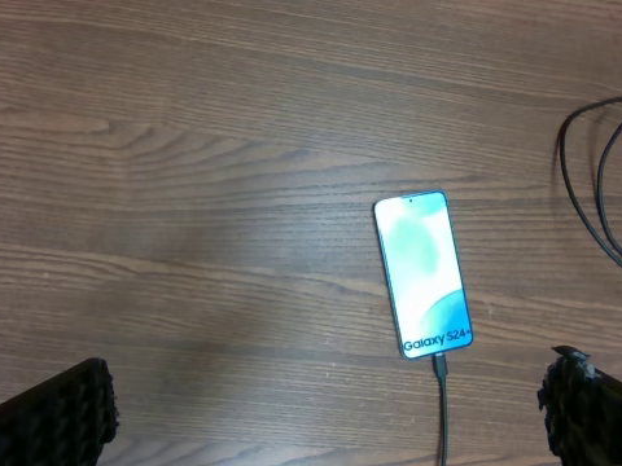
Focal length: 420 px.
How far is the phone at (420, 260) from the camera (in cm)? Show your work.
True span ≈ 15.8 cm
Edges: (408, 194), (438, 352)
Apparent span = sqrt((438 - 408)^2 + (352 - 194)^2) = 161 px
Depth = focal length * true span / apparent span = 420 * 15.8 / 161 = 41.2 cm
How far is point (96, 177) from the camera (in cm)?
38.0
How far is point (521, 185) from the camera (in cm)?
44.3
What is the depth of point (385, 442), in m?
0.409
